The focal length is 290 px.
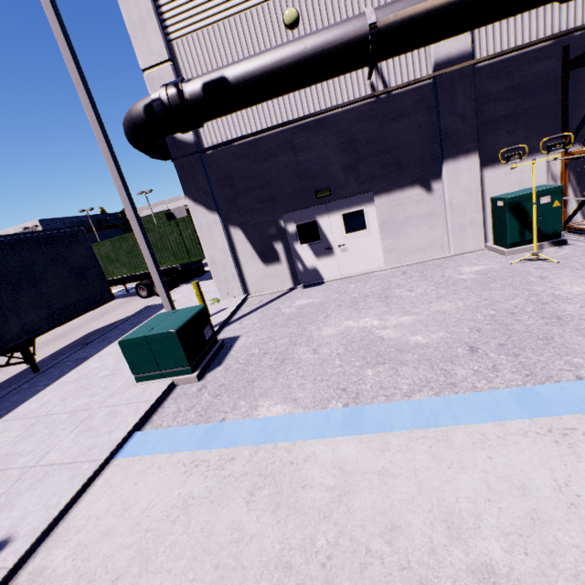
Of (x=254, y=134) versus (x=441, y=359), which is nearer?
(x=441, y=359)

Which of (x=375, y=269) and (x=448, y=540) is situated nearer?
(x=448, y=540)

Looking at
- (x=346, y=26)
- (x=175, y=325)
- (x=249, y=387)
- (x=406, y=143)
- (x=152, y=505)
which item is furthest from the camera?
(x=406, y=143)

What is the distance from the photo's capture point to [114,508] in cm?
336

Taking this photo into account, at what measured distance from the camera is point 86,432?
4785 mm

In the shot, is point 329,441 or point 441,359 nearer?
point 329,441

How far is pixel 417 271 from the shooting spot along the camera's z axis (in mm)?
8797

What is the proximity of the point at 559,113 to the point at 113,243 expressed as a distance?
63.5 feet

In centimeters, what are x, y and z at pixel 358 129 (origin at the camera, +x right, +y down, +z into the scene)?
(196, -483, 866)

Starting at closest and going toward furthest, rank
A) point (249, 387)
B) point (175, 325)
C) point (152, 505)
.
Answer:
point (152, 505) → point (249, 387) → point (175, 325)

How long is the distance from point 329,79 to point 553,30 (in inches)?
227

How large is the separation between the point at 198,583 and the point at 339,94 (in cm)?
1035

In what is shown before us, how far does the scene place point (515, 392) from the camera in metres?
3.49

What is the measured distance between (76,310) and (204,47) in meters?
8.98

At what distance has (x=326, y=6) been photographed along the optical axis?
786cm

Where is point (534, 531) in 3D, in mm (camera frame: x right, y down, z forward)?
(1821, 1800, 2203)

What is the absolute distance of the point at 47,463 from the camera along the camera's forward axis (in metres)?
4.27

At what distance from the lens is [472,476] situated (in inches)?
106

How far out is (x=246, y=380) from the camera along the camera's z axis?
17.5ft

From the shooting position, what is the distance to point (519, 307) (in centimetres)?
536

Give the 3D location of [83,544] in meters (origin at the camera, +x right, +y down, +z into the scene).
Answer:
(-2.17, 2.61, 3.03)

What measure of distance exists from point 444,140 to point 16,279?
492 inches

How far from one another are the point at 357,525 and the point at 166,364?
4476 mm
